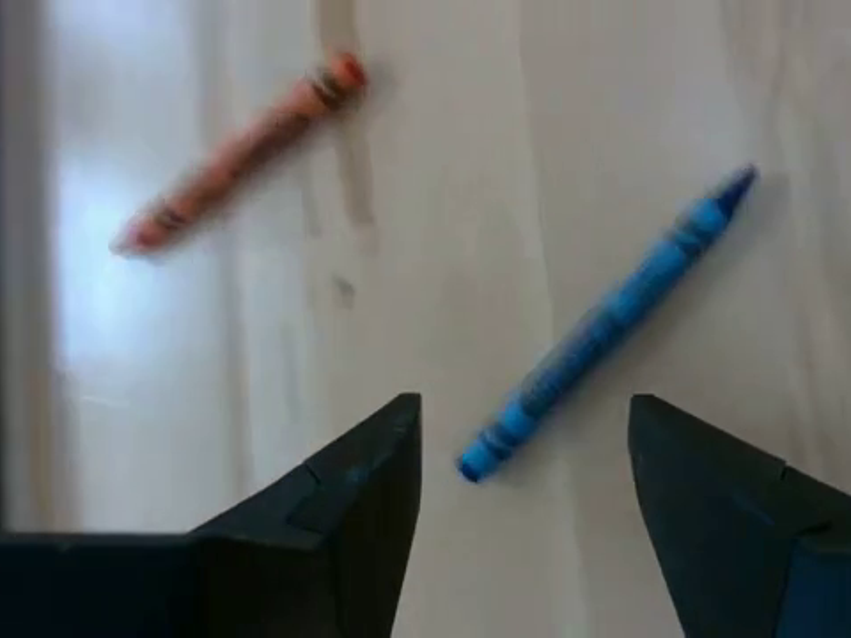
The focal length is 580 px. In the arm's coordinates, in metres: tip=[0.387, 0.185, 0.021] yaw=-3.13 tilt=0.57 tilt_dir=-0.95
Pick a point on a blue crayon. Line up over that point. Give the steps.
Blue crayon: pixel (601, 330)
Where the gripper would land: (564, 417)
Gap right in the picture ~ 0.010 m
Gap up in the picture ~ 0.020 m
Picture right, in the arm's axes = (cos(yaw), sin(yaw)) = (cos(-3.13), sin(-3.13)) = (-1.000, -0.012)
Picture up, in the arm's axes = (-sin(yaw), cos(yaw)) = (0.012, -1.000)
Move = gap right * picture right + gap up * picture up = 0.010 * (-1.000, -0.012) + 0.020 * (0.012, -1.000) = (-0.010, -0.020) m
New position = tip + move = (0.387, 0.185) + (-0.010, -0.020) = (0.377, 0.165) m
Length of the move = sqrt((-0.010)**2 + (-0.020)**2) = 0.022 m
Lined up already (within 0.02 m)? 0.022 >= 0.02, so no
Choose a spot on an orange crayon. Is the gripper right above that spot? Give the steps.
Orange crayon: pixel (328, 87)
Where the gripper would land: (564, 417)
Gap right in the picture ~ -0.061 m
Gap up in the picture ~ 0.089 m
Picture right, in the arm's axes = (cos(yaw), sin(yaw)) = (cos(-3.13), sin(-3.13)) = (-1.000, -0.012)
Picture up, in the arm's axes = (-sin(yaw), cos(yaw)) = (0.012, -1.000)
Move = gap right * picture right + gap up * picture up = -0.061 * (-1.000, -0.012) + 0.089 * (0.012, -1.000) = (0.062, -0.088) m
New position = tip + move = (0.387, 0.185) + (0.062, -0.088) = (0.449, 0.097) m
Length of the move = sqrt(0.062**2 + (-0.088)**2) = 0.108 m
Lined up (within 0.02 m)? 0.108 >= 0.02, so no
